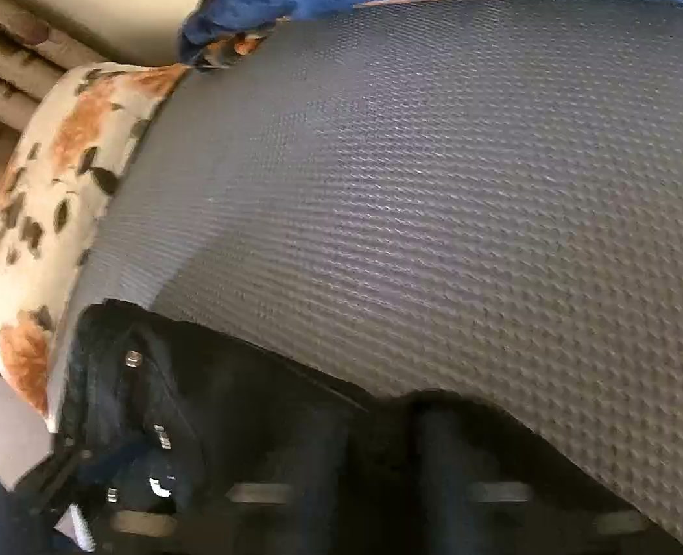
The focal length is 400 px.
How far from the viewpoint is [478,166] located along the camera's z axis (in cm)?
15.9

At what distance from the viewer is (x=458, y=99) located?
0.590 feet

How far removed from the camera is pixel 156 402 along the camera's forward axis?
202mm

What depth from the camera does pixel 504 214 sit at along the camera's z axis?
14.4 cm

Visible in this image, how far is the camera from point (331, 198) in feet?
0.69

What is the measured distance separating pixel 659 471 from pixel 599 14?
210mm

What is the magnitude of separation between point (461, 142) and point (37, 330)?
670mm

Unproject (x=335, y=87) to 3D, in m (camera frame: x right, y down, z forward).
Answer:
(-0.006, -0.129, 0.251)

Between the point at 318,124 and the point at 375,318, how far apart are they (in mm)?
144

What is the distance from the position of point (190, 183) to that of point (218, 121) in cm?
7.0

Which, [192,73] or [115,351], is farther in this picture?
[192,73]

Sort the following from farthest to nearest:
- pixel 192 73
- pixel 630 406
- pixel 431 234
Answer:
pixel 192 73, pixel 431 234, pixel 630 406

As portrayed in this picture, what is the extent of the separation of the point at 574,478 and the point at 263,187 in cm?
23.6

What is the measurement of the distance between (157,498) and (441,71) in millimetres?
294

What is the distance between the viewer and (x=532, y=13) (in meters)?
0.17

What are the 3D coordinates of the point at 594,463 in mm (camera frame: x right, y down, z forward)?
(76, 56, 94)

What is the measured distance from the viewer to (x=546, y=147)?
142 millimetres

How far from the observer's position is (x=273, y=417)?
0.16 meters

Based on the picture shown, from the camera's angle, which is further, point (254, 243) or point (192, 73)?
point (192, 73)

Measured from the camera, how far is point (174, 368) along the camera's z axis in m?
0.20

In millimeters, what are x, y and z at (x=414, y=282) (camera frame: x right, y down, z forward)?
(29, 2, 160)

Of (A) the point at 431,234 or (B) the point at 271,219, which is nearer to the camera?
(A) the point at 431,234

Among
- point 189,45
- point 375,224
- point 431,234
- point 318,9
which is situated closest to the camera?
point 431,234
